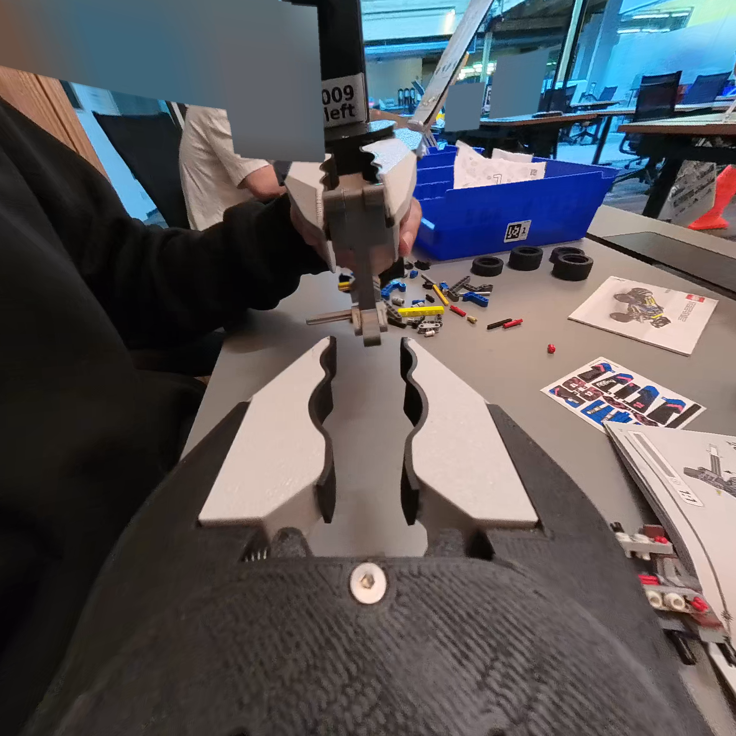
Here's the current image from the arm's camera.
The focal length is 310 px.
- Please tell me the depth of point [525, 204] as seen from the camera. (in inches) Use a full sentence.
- In camera coordinates, point [525, 204] has a depth of 18.2 inches.
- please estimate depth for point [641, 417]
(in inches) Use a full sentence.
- From the lens, point [641, 417] is about 9.2 inches away.
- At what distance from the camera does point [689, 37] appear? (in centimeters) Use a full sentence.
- Looking through the camera, point [689, 37] is about 383.3 centimeters away.
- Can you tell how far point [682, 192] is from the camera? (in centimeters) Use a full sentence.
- The camera sees point [682, 192] at a depth of 193.7 centimeters.
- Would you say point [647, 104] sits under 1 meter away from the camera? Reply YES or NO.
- NO.
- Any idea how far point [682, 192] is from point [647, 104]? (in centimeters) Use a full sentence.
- A straight line from point [682, 192] to point [647, 104] would be 202.8 centimeters long.
